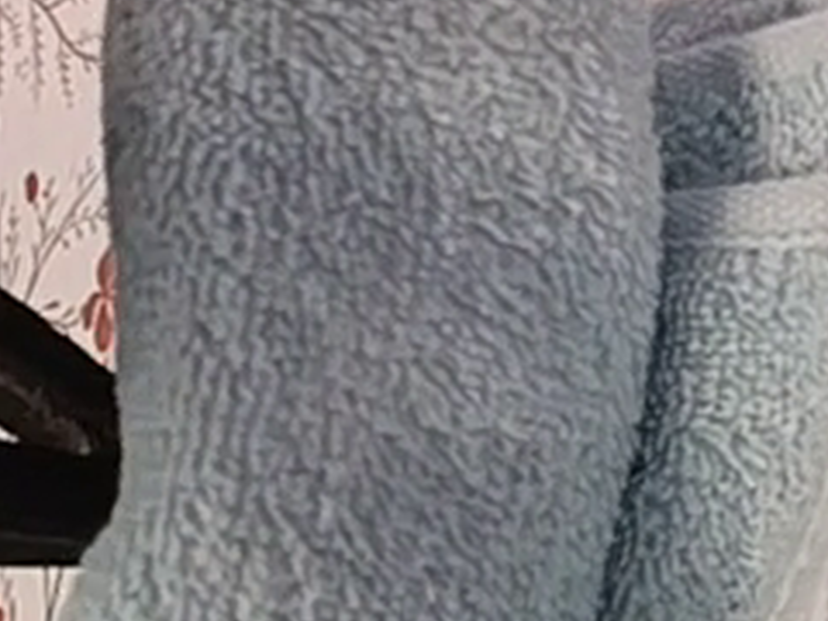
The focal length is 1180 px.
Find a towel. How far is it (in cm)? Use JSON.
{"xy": [388, 156], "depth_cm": 9.2}
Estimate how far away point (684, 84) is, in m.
0.109
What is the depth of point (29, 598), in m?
0.229
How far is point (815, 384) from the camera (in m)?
0.094
